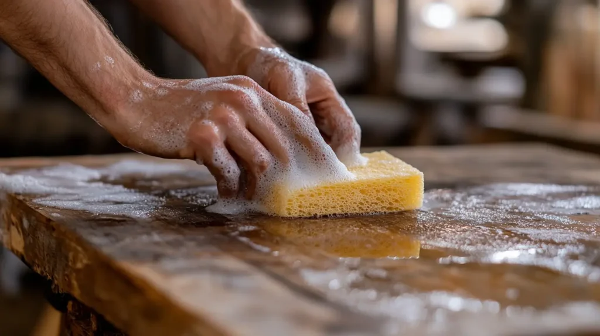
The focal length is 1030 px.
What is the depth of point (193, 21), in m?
0.838
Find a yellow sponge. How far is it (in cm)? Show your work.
Location: (356, 192)
Opposite edges: (266, 208), (422, 180)
Span in the image = √((422 - 266)² + (208 - 180)²) = 158 px
Real span ≈ 10.5 cm
Depth = focal length × real span / span in the image = 1030 × 10.5 / 158 = 68.4 cm
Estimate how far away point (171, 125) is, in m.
0.653
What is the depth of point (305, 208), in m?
0.663
